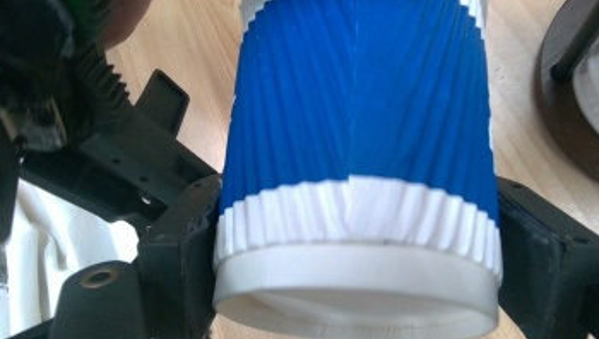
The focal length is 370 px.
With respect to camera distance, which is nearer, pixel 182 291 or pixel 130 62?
pixel 182 291

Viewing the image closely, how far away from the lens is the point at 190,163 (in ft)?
0.407

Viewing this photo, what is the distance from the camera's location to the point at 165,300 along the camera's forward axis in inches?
2.75

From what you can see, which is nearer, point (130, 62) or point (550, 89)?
point (550, 89)

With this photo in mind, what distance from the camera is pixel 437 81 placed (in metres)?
0.067

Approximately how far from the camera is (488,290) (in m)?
0.064

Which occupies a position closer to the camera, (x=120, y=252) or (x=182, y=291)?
(x=182, y=291)

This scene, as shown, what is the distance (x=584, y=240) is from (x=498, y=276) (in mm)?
17

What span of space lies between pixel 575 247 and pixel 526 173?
0.103 metres

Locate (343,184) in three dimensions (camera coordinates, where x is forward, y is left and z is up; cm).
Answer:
(6.0, -0.7, -0.2)

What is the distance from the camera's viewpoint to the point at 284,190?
63 mm

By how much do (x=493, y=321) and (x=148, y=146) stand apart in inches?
4.38

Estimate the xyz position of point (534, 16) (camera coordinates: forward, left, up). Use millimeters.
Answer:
(165, -108, 70)

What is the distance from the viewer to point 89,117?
0.115 metres

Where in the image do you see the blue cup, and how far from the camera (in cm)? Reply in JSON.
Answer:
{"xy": [356, 100], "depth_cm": 6.4}

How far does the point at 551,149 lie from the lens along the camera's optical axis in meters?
0.153

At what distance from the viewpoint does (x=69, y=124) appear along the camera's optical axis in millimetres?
112

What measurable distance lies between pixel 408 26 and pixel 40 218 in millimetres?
316
